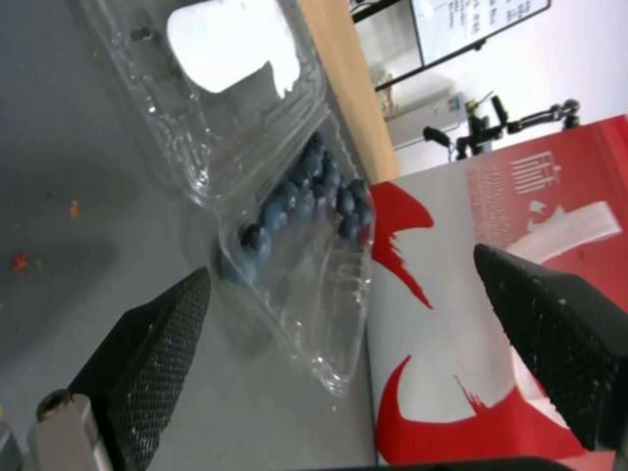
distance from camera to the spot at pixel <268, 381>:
21 cm
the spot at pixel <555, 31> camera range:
230 cm
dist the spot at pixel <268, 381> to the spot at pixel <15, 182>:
15 cm
